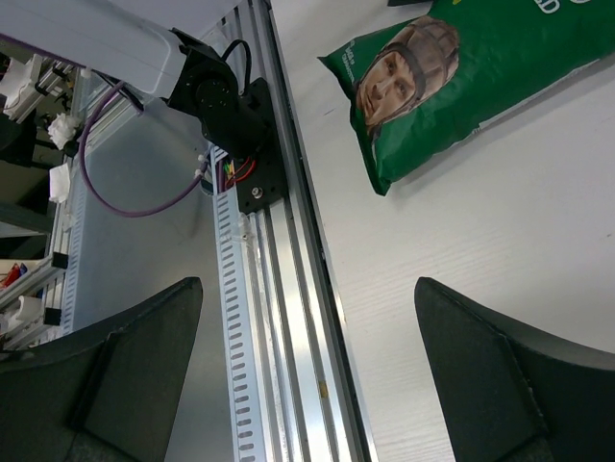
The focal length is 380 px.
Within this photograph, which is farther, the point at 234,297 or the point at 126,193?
the point at 126,193

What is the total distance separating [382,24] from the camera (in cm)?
44.0

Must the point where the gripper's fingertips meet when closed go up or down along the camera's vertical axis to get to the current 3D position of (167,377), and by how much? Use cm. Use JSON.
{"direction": "down", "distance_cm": 2.4}

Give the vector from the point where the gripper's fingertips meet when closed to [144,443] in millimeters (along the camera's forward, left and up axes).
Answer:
(-50, 43, -36)

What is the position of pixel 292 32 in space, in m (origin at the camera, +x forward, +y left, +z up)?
(0.532, 0.027, 0.288)

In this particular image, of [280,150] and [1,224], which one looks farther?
[1,224]

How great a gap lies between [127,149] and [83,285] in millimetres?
257

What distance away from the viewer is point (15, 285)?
73.5 cm

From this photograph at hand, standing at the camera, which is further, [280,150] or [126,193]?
[126,193]

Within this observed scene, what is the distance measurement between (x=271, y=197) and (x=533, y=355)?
1.262ft

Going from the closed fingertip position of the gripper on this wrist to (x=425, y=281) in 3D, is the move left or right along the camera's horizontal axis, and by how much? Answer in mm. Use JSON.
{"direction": "right", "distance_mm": 43}

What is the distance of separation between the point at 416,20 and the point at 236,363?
37.8 cm

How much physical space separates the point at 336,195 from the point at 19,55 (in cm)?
126.5

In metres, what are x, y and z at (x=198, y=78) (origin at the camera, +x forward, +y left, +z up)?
(0.371, 0.112, 0.155)

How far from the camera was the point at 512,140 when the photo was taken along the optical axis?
1.042ft

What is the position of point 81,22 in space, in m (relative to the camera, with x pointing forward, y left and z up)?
(0.299, 0.185, 0.171)

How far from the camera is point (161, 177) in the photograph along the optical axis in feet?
1.975

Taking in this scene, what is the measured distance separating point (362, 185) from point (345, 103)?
112mm

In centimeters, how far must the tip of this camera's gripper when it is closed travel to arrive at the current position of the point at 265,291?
27.0

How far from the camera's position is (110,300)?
0.576 meters

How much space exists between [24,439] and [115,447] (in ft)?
0.091

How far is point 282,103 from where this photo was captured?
19.79 inches

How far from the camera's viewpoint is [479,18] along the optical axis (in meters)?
0.295

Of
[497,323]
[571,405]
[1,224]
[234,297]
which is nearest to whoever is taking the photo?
[571,405]

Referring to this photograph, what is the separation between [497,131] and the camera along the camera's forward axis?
0.327 meters

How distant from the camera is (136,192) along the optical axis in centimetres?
63.0

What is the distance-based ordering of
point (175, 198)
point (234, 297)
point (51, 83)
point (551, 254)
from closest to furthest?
1. point (551, 254)
2. point (234, 297)
3. point (175, 198)
4. point (51, 83)
